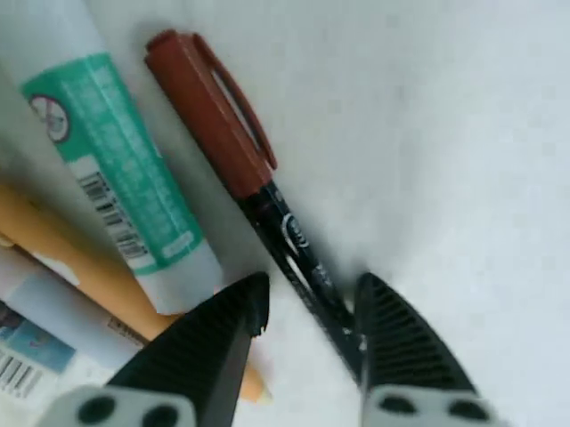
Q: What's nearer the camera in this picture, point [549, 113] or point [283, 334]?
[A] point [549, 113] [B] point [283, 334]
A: A
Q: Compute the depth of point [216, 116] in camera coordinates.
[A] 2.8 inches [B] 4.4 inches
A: B
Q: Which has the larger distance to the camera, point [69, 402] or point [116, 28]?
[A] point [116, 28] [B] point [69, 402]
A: A
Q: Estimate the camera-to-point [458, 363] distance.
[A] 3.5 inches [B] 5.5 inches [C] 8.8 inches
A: A
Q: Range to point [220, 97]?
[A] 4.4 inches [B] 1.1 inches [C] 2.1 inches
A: A
